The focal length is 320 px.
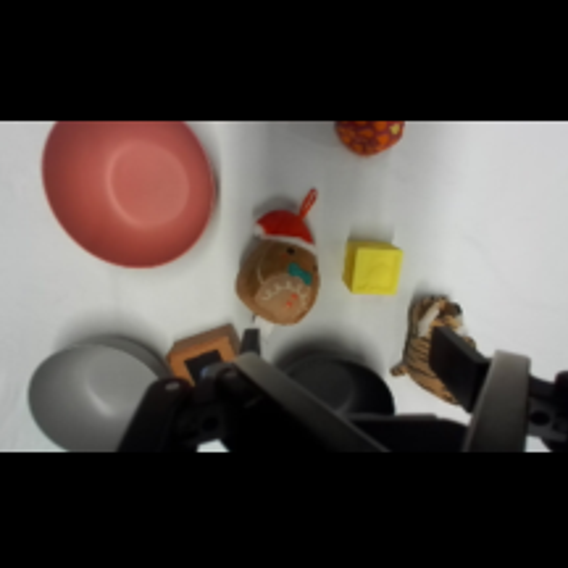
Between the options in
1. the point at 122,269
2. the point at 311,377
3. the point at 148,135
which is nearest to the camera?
the point at 148,135

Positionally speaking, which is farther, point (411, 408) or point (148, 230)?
point (411, 408)

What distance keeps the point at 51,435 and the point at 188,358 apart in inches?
8.52

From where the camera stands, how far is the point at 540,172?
406 mm

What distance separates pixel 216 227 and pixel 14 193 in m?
0.243

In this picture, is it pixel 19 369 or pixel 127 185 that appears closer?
pixel 127 185

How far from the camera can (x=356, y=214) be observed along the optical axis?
409 mm

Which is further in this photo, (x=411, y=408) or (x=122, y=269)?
(x=411, y=408)

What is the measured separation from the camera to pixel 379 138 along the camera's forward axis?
340mm

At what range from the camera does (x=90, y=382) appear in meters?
0.456

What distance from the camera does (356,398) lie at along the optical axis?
0.478 meters

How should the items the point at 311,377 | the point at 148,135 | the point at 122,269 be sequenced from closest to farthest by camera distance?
1. the point at 148,135
2. the point at 122,269
3. the point at 311,377

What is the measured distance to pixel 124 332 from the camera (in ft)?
1.446

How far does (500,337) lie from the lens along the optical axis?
0.470m

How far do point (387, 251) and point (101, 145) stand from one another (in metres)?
0.350

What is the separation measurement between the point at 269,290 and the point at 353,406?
0.833 feet

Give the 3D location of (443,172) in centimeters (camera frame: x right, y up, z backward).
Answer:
(19.8, 13.9, -40.0)

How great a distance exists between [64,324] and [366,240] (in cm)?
42.5

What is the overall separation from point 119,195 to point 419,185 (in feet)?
1.214

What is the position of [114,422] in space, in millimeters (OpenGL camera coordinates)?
(-256, -209, -475)

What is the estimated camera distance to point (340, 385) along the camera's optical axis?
0.476m

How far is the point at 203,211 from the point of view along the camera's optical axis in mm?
370

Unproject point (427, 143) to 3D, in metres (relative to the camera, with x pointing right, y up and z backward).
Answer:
(0.173, 0.171, -0.389)
